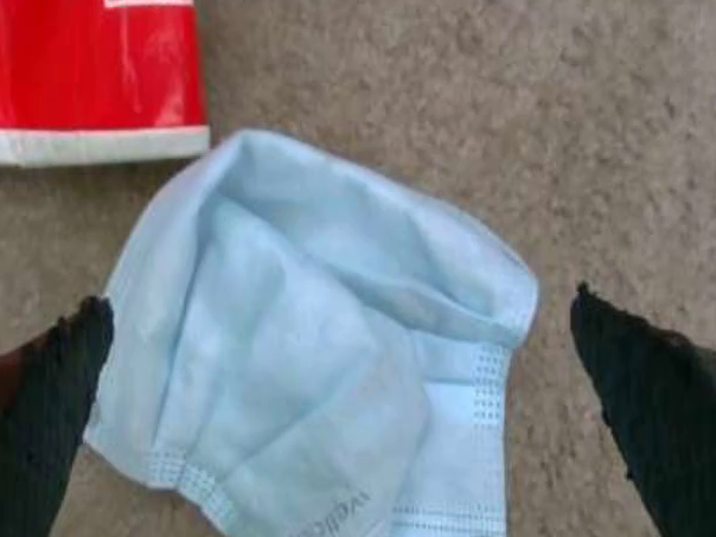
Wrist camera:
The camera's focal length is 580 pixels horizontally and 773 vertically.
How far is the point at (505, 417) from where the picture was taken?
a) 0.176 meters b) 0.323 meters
a
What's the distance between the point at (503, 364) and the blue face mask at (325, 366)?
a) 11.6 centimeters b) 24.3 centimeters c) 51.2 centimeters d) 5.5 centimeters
d
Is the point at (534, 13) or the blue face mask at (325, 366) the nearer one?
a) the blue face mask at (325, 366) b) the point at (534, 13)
a
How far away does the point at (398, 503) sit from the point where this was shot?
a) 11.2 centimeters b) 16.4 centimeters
b
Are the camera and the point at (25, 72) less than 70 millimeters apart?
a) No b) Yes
a
